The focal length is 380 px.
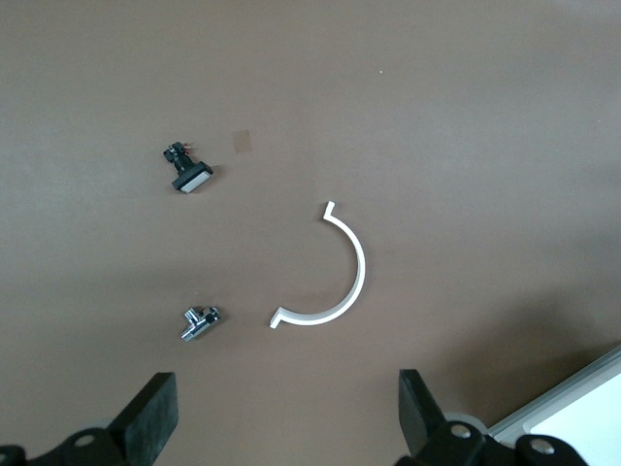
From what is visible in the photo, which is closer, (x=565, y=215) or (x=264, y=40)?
(x=264, y=40)

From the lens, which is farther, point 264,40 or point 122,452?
point 264,40

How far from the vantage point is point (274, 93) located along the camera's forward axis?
0.520m

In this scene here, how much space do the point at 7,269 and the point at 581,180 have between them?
833mm

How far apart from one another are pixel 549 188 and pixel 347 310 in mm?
343

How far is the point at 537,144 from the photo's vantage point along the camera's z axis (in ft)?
1.761

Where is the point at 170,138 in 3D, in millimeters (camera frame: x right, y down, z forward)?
(-199, -137, 520)

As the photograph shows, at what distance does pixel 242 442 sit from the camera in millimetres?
559

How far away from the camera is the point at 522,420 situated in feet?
1.812

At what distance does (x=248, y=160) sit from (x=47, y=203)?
11.36 inches

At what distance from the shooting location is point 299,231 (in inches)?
21.09

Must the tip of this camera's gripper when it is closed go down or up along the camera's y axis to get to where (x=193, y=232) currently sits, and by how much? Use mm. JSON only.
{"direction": "up", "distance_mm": 69}

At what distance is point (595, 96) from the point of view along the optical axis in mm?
534

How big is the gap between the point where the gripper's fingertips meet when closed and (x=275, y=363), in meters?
0.408

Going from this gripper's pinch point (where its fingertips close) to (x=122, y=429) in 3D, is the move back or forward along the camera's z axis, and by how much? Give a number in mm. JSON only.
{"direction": "back", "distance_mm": 51}

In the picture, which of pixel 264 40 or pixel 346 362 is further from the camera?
pixel 346 362

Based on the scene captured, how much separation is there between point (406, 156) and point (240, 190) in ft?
0.785

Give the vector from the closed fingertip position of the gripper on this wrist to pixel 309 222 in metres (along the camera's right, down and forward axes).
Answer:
(0.004, -0.083, 0.371)

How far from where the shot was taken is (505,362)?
56.3 cm

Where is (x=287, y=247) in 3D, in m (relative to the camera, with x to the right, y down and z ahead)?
(-0.037, 0.014, 0.537)

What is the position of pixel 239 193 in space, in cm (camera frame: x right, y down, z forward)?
(-10.5, -6.1, 52.9)

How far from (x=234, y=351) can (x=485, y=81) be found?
1.735 feet

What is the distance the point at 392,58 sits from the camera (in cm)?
52.1

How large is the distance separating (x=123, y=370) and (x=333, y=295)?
32.4cm

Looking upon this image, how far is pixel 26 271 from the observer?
1.730ft
